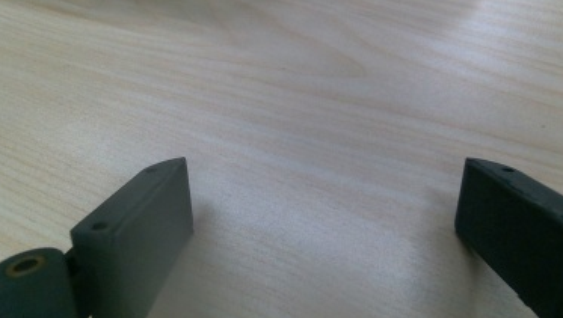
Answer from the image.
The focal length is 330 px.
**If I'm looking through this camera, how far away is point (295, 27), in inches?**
6in.

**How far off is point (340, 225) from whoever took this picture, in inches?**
4in.

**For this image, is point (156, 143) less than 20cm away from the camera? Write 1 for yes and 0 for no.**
1

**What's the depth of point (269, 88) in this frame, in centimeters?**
13cm.

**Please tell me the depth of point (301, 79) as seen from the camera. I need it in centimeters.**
13cm.

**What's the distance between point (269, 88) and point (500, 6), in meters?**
0.12m.

